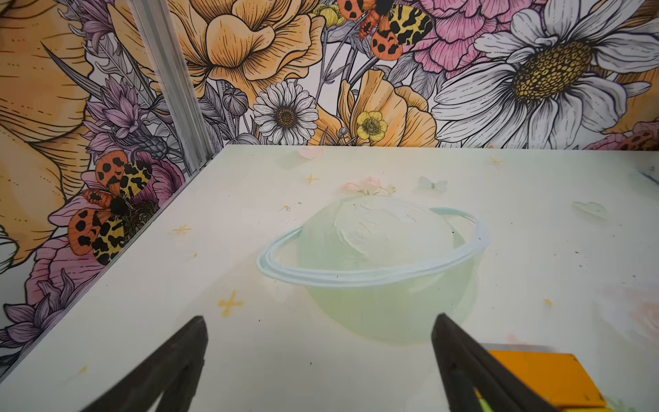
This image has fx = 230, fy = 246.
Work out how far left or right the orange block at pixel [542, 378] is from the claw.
Right 5.9 in

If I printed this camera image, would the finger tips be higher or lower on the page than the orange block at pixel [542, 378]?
Higher

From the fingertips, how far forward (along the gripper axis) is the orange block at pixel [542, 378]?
Approximately 1.0 in

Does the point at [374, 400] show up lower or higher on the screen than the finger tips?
Lower

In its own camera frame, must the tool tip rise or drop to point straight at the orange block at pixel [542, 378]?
Down

